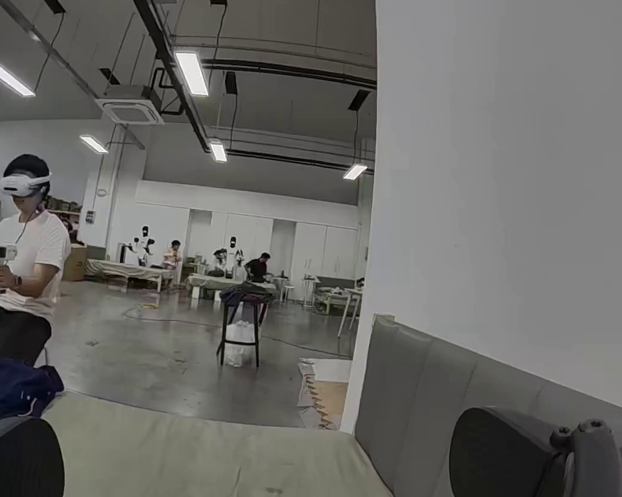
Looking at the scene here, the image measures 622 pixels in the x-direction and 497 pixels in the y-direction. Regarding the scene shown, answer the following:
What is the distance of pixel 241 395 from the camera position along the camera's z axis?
7.704 feet

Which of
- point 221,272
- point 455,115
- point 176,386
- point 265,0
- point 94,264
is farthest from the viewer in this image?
point 221,272

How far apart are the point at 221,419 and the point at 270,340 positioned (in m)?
2.52

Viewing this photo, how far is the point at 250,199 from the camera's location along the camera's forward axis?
29.828ft

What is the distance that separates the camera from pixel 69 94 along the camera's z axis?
24.169 ft

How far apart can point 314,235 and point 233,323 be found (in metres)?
6.40

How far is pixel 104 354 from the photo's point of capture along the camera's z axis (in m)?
2.55

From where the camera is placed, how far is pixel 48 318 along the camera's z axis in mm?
1204

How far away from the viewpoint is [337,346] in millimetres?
4661

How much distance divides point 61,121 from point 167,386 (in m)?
10.29

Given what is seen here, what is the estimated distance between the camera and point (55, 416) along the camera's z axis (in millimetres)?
667

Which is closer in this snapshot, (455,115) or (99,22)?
(455,115)

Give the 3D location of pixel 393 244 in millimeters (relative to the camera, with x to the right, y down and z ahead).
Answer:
(298, -14, 1222)

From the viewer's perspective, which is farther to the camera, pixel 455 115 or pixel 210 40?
pixel 210 40

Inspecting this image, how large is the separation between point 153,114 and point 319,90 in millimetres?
4430

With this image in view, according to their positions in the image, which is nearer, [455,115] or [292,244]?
[455,115]

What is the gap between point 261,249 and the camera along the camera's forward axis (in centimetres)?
906.9

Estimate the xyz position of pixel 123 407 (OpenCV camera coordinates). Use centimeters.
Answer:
(-54.3, 48.5, 85.0)

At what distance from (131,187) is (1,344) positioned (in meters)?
8.68

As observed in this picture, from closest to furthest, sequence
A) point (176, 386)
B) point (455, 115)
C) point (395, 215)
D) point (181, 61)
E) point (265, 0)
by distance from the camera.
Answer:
point (455, 115)
point (395, 215)
point (176, 386)
point (181, 61)
point (265, 0)

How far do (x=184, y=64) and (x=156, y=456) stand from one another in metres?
4.58

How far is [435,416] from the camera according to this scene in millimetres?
591

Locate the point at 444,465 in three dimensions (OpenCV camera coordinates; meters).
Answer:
(0.253, 0.382, 0.515)
